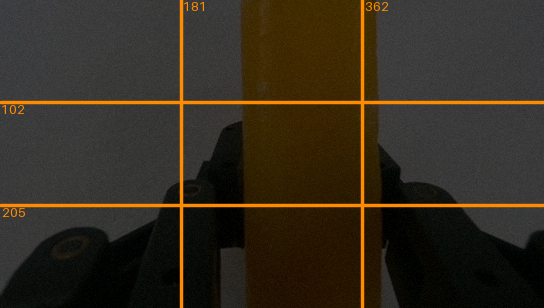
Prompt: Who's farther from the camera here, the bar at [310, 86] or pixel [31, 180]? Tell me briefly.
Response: Of the two, the bar at [310, 86] and pixel [31, 180], the farther is pixel [31, 180].

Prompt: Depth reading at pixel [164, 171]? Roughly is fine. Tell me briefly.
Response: In camera coordinates, pixel [164, 171] has a depth of 14 cm.

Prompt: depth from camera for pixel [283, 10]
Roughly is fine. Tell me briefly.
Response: The distance from the camera to pixel [283, 10] is 7 cm.

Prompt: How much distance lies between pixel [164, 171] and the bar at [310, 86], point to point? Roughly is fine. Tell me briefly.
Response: The distance separating pixel [164, 171] and the bar at [310, 86] is roughly 10 cm.

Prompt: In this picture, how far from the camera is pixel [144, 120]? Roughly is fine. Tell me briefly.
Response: In camera coordinates, pixel [144, 120] has a depth of 15 cm.

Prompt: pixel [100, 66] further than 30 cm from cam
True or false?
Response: False

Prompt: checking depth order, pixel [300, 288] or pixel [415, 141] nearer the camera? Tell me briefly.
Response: Of pixel [300, 288] and pixel [415, 141], the shallower in depth is pixel [300, 288].

